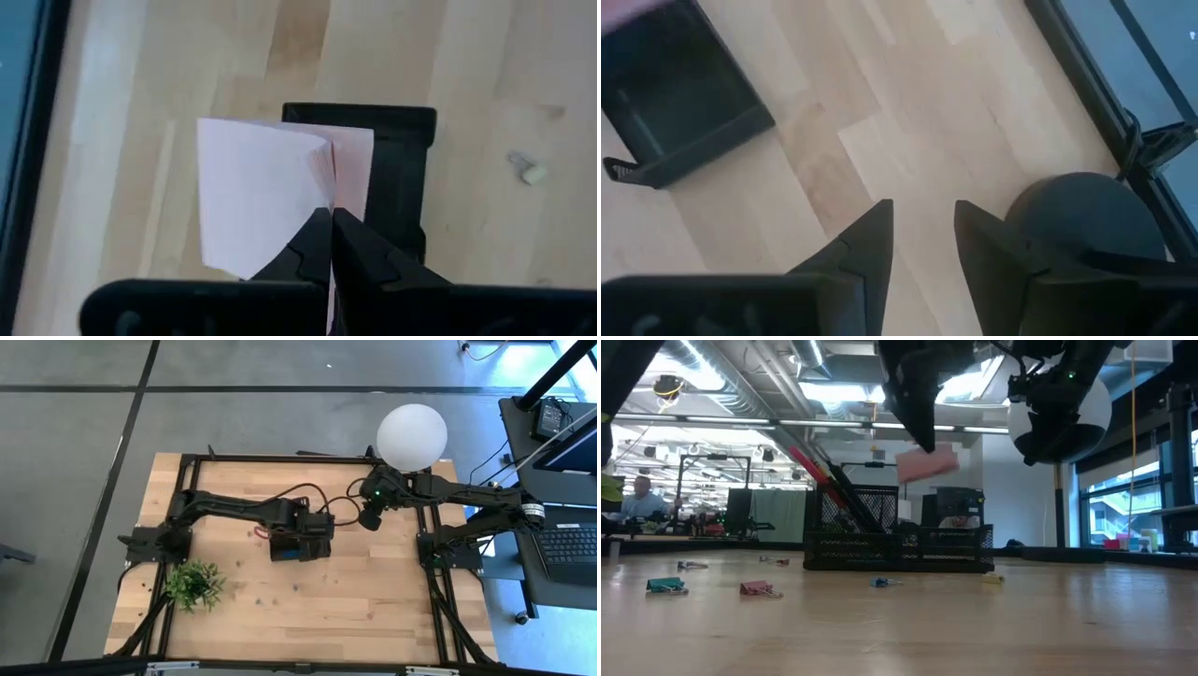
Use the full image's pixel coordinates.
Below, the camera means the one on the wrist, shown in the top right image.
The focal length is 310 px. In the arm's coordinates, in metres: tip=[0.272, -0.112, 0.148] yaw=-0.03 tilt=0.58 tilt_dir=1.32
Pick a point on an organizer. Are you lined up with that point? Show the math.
Organizer: at (681, 107)
Spot straight below the gripper: (885, 225)
Offset right in the image ≈ -0.172 m
Offset up in the image ≈ 0.097 m
Image right, in the arm's axes = (cos(yaw), sin(yaw)) = (cos(-0.03), sin(-0.03)) = (1.000, -0.030)
Image up, in the arm's axes = (-sin(yaw), cos(yaw)) = (0.030, 1.000)
Move = offset right × image right + offset up × image up = -0.172 × (1.000, -0.030) + 0.097 × (0.030, 1.000) = (-0.169, 0.102) m
New position = tip + move = (0.272, -0.112) + (-0.169, 0.102) = (0.103, -0.010) m
Distance to move = √((-0.169)² + 0.102²) = 0.197 m
Lined up (within 0.02 m)? 0.197 ≥ 0.02, so no
